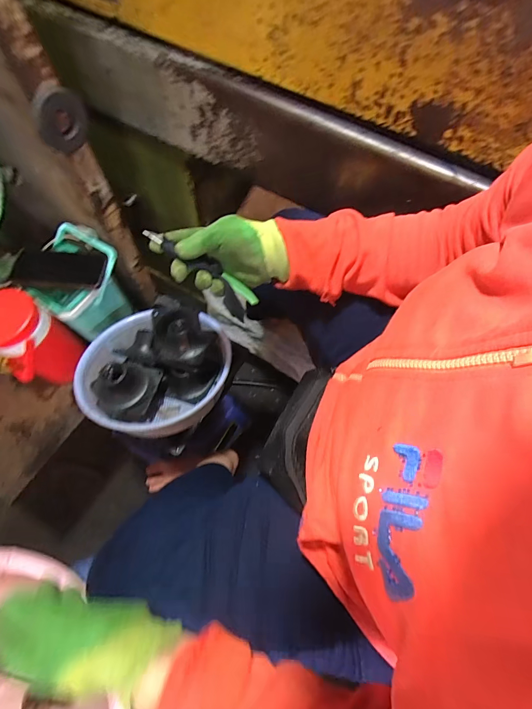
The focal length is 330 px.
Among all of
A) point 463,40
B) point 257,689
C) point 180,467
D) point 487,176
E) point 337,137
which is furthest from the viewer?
point 180,467

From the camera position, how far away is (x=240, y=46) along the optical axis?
0.467m

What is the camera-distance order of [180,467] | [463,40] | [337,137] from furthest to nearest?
[180,467], [337,137], [463,40]

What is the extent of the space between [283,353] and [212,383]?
0.375 m

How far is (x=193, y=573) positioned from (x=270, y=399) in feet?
2.676

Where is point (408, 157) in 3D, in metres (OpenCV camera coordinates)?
(0.181, -0.251, 0.425)

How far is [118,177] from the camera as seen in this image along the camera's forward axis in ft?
2.801

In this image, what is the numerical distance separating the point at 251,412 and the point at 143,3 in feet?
3.197

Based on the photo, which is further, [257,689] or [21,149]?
[21,149]

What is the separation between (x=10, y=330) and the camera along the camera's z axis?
665mm

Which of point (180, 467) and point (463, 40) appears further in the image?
point (180, 467)

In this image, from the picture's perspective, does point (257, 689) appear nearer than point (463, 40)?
Yes

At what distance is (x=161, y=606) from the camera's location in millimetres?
341

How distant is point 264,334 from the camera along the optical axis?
0.947 meters

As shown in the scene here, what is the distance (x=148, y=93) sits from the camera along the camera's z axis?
0.551 m

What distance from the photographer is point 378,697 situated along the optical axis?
256 mm

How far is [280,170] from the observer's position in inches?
21.33

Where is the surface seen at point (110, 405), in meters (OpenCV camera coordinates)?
(-0.257, 0.085, 0.555)

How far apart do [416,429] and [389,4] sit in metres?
0.424

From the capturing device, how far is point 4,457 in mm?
656

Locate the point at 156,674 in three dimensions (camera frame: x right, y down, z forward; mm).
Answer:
(-85, 249, 261)

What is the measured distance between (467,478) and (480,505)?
0.012 m

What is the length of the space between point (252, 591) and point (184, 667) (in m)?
0.101
